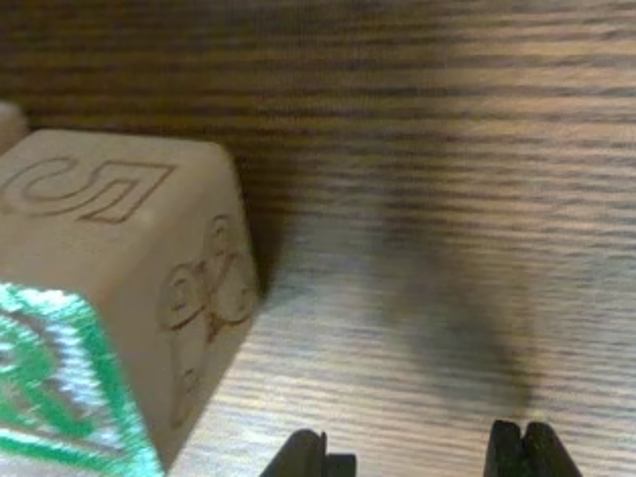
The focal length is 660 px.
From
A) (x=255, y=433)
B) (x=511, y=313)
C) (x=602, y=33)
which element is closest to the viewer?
(x=602, y=33)

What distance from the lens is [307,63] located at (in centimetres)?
7.6

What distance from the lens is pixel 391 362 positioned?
0.10 metres

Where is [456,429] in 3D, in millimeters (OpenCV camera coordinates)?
(22, 31, 105)

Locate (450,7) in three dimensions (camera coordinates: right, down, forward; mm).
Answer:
(14, -24, 67)

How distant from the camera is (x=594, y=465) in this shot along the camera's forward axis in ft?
0.33

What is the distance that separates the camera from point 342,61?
0.07m

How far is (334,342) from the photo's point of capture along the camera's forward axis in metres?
0.10

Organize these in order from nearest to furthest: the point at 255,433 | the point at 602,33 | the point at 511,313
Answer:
the point at 602,33, the point at 511,313, the point at 255,433

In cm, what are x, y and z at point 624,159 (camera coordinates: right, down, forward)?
(3.4, -0.9, 7.0)

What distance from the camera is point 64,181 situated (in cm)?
8.1

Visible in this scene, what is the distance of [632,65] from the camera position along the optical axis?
0.209 feet

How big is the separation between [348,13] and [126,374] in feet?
0.15

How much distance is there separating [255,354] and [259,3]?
0.189 ft

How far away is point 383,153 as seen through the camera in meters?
0.08

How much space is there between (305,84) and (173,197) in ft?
0.07

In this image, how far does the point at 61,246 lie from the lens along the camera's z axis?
0.230 feet

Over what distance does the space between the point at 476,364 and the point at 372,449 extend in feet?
0.10

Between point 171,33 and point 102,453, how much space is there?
50mm

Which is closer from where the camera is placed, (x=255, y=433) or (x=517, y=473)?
(x=517, y=473)

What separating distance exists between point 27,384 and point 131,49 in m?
0.04

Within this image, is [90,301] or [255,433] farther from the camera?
[255,433]
